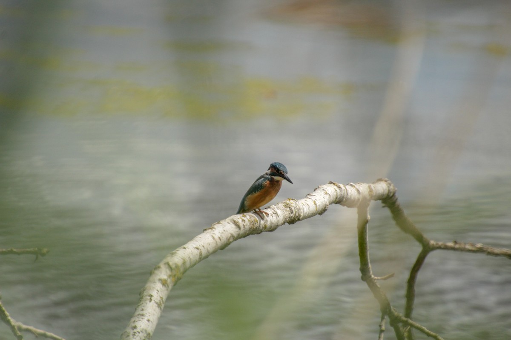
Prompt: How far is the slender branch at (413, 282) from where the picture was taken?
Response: I'd say 145.1 centimetres.

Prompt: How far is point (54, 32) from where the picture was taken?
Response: I'd say 68.1 centimetres.

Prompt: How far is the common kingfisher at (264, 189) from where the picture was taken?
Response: I'd say 133.4 centimetres.

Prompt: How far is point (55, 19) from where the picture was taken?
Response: I'd say 68.6 centimetres.

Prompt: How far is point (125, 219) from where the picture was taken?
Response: I'd say 137.7 centimetres.

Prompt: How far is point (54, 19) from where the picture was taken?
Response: I'd say 68.5 centimetres.

